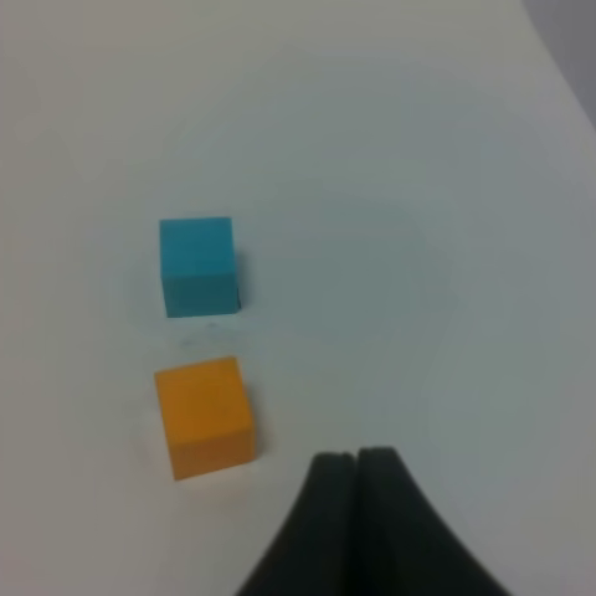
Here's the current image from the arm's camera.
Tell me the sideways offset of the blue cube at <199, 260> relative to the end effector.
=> 2.4 in left, more or less.
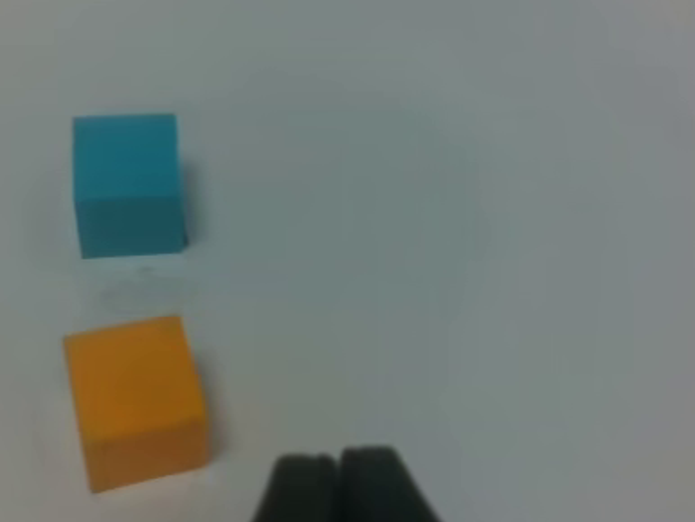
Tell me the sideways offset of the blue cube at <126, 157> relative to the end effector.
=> 2.2 in left, more or less.
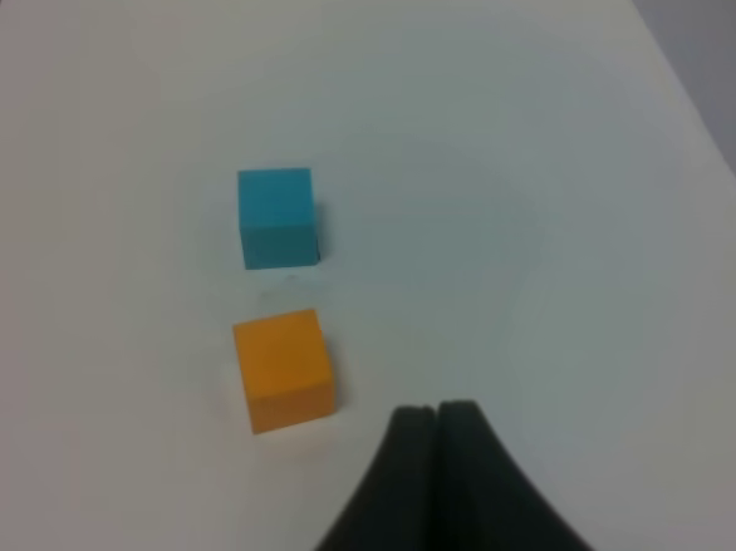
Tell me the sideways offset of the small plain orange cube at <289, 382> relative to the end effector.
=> 1.9 in left, more or less.
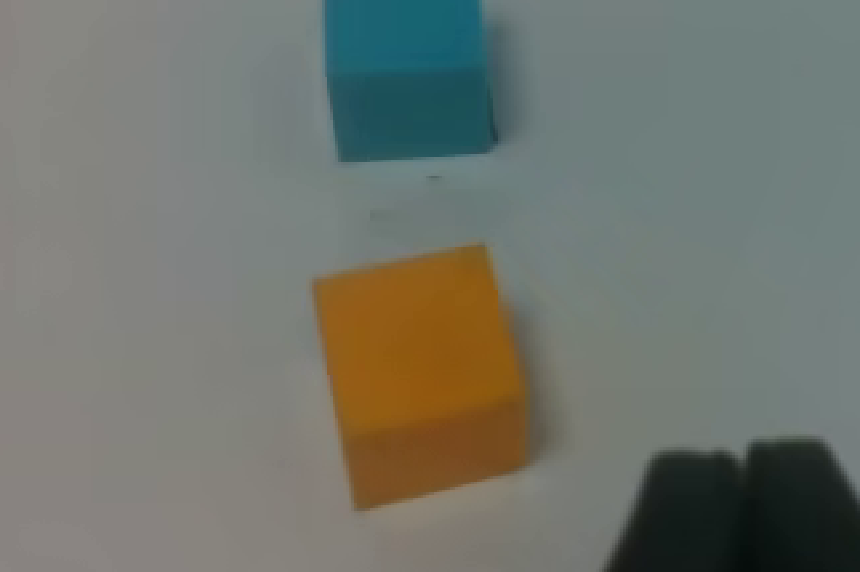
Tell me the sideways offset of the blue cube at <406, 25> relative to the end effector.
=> 2.5 in left, more or less.
